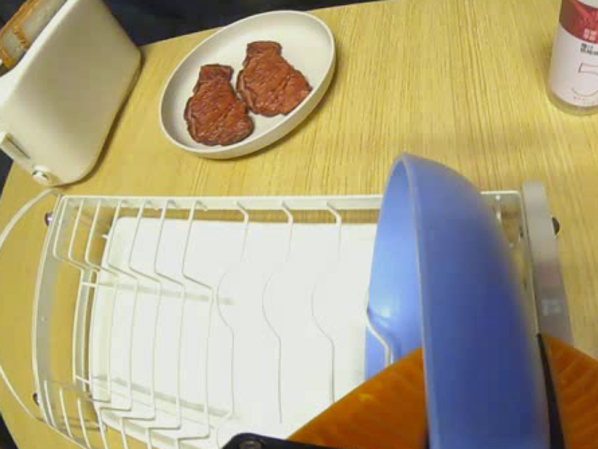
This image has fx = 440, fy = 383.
What is the distance between the blue plate seen at (450,332) and pixel (221,433), measured point to point? -> About 10.7 inches, straight-line.
Check which of the blue plate seen at (450,332) and pixel (573,281) is farther from the camera. -> Pixel (573,281) is the more distant one.
What is the distance between the camera and the bottle seen at (595,23)? -> The depth is 7.5 inches.
Let me know the depth of pixel (307,313). -> 11.5 inches or so.
